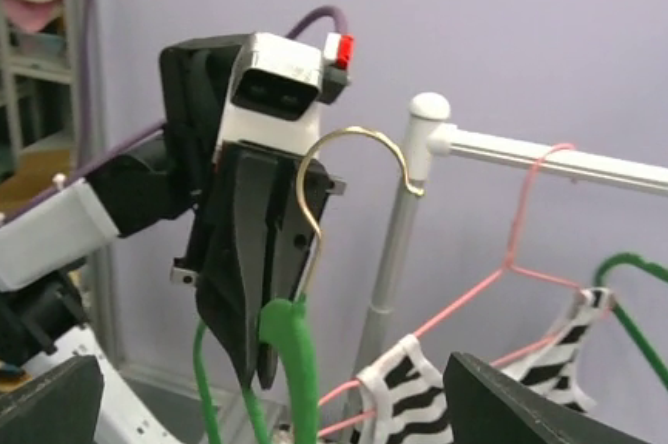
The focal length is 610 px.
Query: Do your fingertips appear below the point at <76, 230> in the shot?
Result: Yes.
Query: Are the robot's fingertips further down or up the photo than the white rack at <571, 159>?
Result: In the photo, the robot's fingertips appear further down.
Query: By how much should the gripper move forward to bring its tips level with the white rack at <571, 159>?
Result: The white rack at <571, 159>: 27.6 centimetres.
